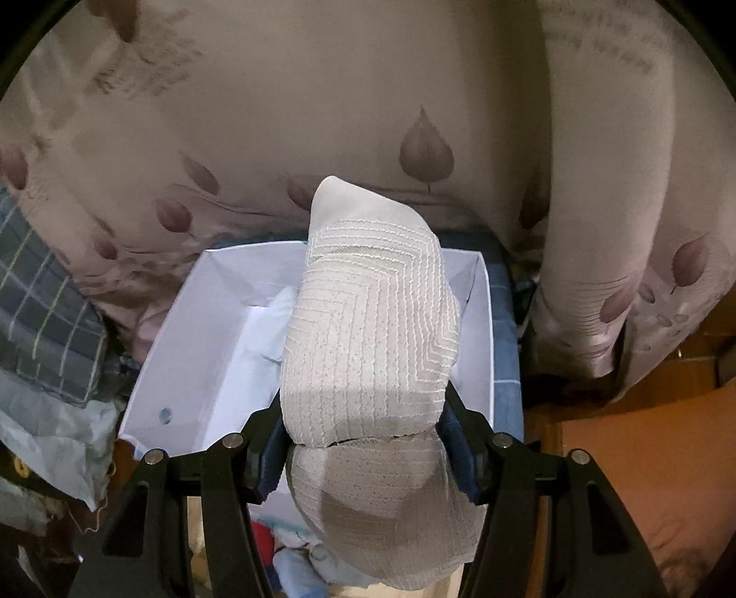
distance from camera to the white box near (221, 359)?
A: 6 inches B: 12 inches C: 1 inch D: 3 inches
B
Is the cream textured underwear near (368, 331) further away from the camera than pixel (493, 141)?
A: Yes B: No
B
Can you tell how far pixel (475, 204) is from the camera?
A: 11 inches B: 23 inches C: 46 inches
A
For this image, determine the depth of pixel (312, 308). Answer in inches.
4 inches
